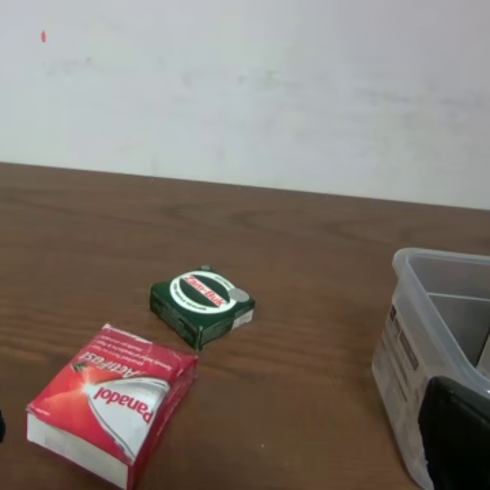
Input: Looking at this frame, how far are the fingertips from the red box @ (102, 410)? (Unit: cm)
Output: 17.1cm.
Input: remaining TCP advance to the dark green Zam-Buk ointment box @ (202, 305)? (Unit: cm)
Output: 22.1cm.
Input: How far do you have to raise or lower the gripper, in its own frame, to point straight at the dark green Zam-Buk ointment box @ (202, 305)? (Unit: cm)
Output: Down 12.2cm.
